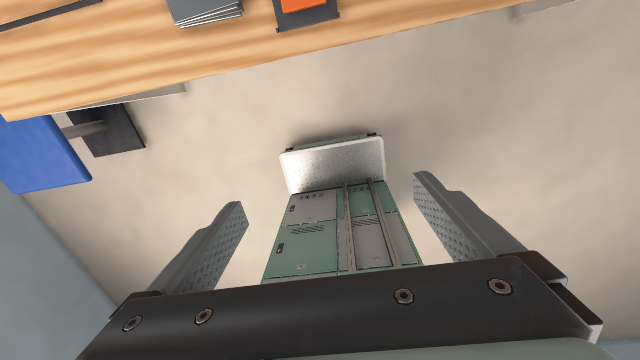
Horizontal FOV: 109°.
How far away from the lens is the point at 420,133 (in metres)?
1.355

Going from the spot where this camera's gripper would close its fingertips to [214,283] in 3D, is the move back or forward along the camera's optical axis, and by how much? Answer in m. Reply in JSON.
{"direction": "back", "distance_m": 0.038}

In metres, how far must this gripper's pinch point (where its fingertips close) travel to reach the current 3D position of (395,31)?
0.531

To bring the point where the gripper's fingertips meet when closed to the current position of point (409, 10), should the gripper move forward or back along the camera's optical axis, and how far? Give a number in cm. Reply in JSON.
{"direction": "forward", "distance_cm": 35.0}

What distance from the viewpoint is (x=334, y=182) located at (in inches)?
52.96

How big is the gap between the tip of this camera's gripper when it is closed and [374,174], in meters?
1.198

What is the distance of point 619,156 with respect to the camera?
1.348 metres

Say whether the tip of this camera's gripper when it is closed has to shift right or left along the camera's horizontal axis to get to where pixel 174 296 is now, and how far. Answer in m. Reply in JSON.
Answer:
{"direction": "left", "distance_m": 0.046}

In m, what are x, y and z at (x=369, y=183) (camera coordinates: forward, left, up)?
(1.229, -0.262, -0.019)

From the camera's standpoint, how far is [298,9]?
496 mm

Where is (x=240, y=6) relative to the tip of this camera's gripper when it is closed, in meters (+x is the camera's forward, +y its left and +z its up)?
(0.347, 0.174, 0.386)

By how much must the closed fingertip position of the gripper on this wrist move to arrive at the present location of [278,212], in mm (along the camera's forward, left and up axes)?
(1499, 298, -218)

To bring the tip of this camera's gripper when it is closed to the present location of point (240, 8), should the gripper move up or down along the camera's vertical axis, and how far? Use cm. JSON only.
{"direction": "up", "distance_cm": 38.3}

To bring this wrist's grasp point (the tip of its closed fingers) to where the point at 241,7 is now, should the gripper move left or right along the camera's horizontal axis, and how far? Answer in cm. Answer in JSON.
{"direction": "left", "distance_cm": 17.2}

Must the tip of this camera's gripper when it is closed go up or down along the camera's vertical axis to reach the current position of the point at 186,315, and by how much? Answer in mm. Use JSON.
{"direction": "down", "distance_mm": 22}

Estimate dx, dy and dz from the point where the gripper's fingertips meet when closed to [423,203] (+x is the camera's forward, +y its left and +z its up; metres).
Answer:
(-0.023, -0.054, 0.000)
